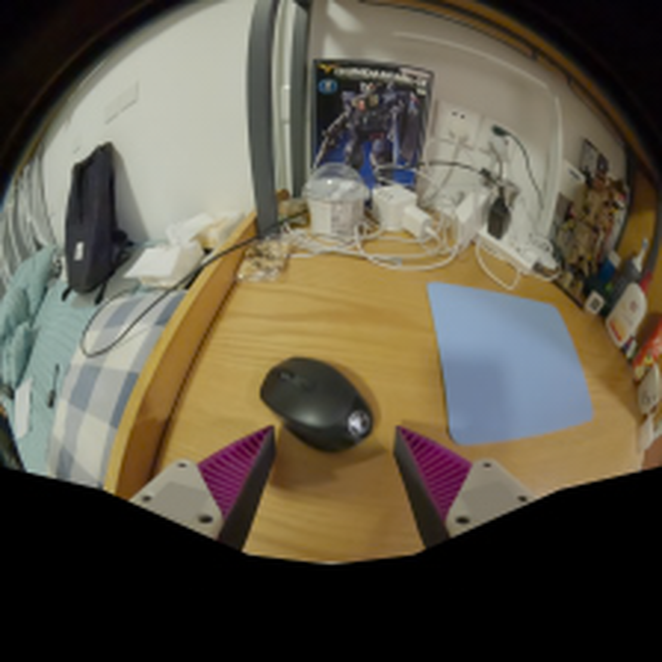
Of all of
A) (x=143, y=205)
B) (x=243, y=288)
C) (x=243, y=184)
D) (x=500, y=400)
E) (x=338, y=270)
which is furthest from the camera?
(x=143, y=205)

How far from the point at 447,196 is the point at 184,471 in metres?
0.598

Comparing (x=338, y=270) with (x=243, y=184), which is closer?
(x=338, y=270)

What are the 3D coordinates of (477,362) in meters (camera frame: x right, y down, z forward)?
(0.160, 0.035, 0.251)

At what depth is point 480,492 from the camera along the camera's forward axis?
0.244ft

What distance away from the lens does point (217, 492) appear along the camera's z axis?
0.269ft

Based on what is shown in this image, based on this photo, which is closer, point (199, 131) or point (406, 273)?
point (406, 273)

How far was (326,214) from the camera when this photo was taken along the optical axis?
1.104 ft

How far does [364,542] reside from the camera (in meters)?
0.148

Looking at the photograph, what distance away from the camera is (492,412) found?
0.215m

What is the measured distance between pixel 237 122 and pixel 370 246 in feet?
1.331

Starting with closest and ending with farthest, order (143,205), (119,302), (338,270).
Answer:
(338,270) < (119,302) < (143,205)

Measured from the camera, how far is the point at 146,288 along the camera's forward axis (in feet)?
1.484

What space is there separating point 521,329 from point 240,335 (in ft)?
1.173

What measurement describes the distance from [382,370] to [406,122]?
0.389 meters

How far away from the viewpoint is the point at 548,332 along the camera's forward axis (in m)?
0.280

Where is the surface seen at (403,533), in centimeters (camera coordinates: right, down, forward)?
(5.7, 16.3, 15.1)

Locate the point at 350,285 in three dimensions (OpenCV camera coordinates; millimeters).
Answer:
(23, -56, 321)

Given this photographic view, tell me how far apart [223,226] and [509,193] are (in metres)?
0.588

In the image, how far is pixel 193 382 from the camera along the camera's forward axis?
0.234m

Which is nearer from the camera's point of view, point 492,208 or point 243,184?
point 492,208

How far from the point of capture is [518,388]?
0.229m

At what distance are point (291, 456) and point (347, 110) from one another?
1.571ft
